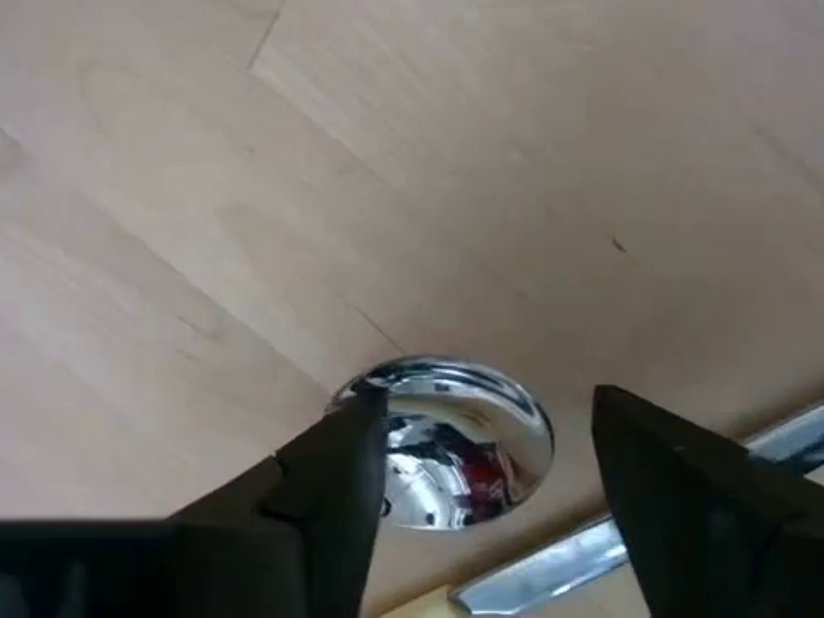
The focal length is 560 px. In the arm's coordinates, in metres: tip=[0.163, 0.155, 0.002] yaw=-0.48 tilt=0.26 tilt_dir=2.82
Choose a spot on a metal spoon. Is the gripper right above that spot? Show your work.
Metal spoon: pixel (447, 436)
Going straight down, the gripper lands at: (491, 403)
Error right in the picture ≈ -0.008 m
Error up in the picture ≈ -0.008 m
Picture right, in the arm's axes = (cos(yaw), sin(yaw)) = (cos(-0.48), sin(-0.48)) = (0.887, -0.462)
Picture up, in the arm's axes = (-sin(yaw), cos(yaw)) = (0.462, 0.887)
Move = error right * picture right + error up * picture up = -0.008 * (0.887, -0.462) + (-0.008) * (0.462, 0.887) = (-0.011, -0.003) m
Goal = tip + move = (0.163, 0.155) + (-0.011, -0.003) = (0.152, 0.152) m
Length of the move = sqrt((-0.011)^2 + (-0.003)^2) = 0.011 m
Lined up (within 0.02 m)? 0.011 < 0.02, so yes
